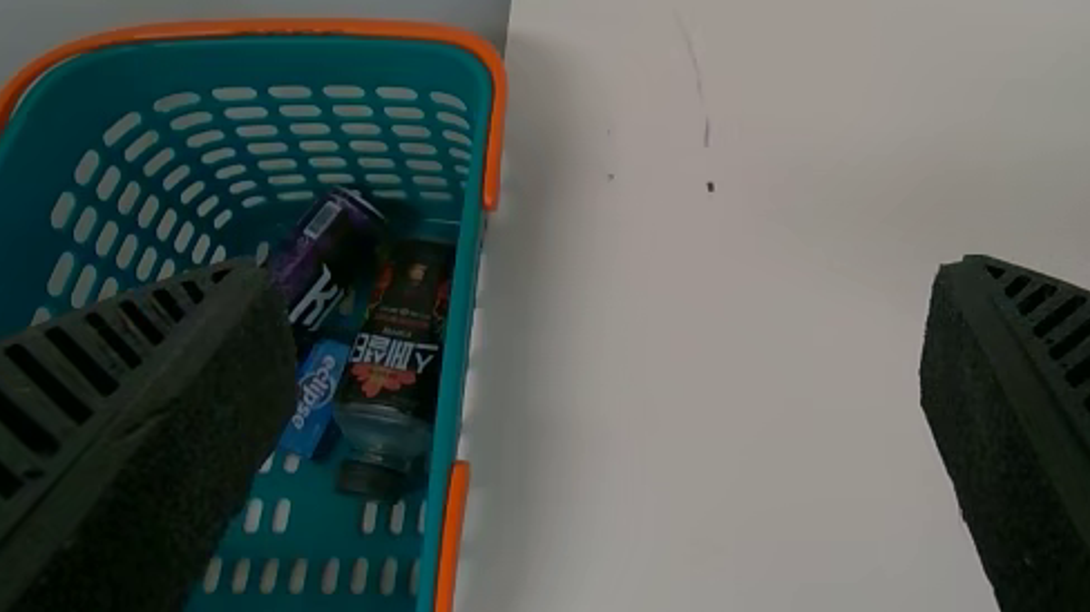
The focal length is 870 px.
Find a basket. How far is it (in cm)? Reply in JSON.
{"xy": [150, 153], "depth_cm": 53.7}
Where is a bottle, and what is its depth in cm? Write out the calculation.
Pixel: (385, 407)
Edge pixels: (370, 494), (412, 243)
Apparent size = √((412 - 370)² + (494 - 243)²) = 254 px
True size ≈ 15.6 cm
Depth = focal length × true size / apparent size = 870 × 15.6 / 254 = 53.4 cm
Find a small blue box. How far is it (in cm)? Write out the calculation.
Pixel: (324, 362)
Edge pixels: (299, 453), (329, 341)
Apparent size = √((329 - 299)² + (453 - 341)²) = 116 px
True size ≈ 7.2 cm
Depth = focal length × true size / apparent size = 870 × 7.2 / 116 = 54.0 cm
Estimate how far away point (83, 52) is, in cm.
48.1
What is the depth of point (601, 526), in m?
0.418
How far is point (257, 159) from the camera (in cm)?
58.9
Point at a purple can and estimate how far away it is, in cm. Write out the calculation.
Pixel: (336, 242)
Edge pixels: (287, 237), (350, 291)
Apparent size = √((350 - 287)² + (291 - 237)²) = 83 px
True size ≈ 5.3 cm
Depth = focal length × true size / apparent size = 870 × 5.3 / 83 = 55.6 cm
